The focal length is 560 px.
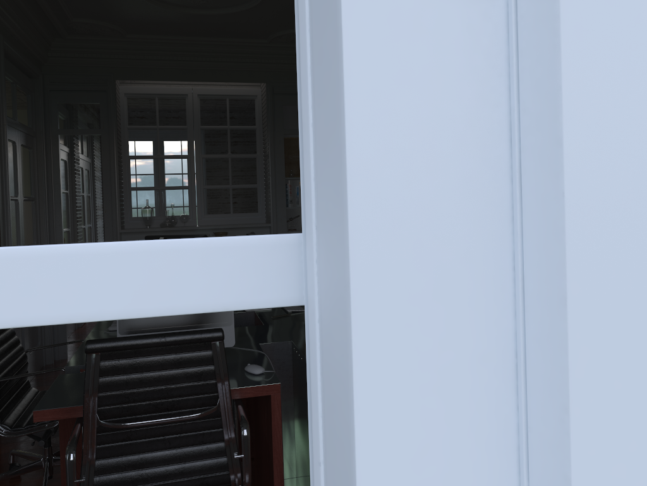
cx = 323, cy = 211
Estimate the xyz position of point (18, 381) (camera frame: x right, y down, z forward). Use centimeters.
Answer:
(-157, 87, 287)

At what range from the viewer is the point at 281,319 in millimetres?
3313

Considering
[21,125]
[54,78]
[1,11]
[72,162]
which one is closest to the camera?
[1,11]

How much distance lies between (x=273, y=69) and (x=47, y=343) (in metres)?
3.41

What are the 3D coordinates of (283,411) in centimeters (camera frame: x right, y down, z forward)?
(-20, 99, 278)

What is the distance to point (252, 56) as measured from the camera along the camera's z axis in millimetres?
5638

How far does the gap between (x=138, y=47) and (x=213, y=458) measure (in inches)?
174

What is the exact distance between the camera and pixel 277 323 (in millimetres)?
3196

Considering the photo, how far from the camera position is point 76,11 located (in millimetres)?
4463

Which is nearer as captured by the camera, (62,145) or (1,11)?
(1,11)

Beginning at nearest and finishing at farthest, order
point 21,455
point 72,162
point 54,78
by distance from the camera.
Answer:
point 21,455 → point 54,78 → point 72,162

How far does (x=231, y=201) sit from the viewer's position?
604 cm

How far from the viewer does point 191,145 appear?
19.4 ft

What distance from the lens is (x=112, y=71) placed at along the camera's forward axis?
5.42m

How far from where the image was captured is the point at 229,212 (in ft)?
19.9

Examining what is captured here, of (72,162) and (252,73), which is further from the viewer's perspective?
(72,162)

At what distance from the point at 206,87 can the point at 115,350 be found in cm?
466

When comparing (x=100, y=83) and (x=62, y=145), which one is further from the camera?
(x=62, y=145)

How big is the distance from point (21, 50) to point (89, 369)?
3808 millimetres

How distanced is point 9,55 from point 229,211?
100.0 inches

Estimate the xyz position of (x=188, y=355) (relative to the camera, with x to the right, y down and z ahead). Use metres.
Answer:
(-0.44, 0.47, 1.81)

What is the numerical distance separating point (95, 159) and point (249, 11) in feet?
15.4

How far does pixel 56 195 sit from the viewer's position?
530 cm
